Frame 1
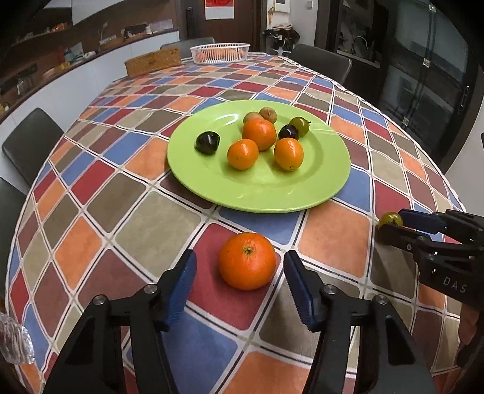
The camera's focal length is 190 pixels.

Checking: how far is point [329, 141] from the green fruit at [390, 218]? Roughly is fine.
13 centimetres
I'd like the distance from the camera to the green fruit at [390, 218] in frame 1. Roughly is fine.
14 centimetres
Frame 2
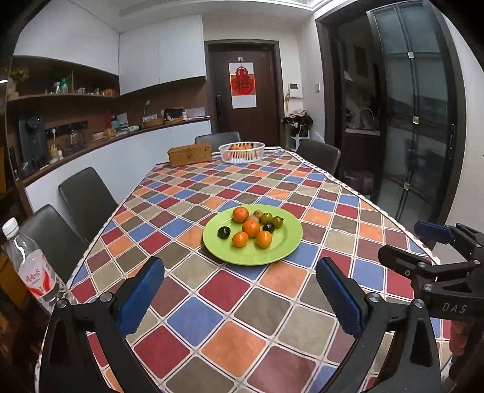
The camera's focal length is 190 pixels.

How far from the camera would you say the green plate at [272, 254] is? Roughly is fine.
34 centimetres
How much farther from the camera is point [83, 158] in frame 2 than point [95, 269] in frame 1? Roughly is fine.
76 centimetres
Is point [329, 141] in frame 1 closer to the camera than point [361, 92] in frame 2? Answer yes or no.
Yes
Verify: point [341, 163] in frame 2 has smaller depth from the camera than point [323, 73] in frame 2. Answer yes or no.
No
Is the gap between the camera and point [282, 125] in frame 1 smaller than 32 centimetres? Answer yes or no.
Yes
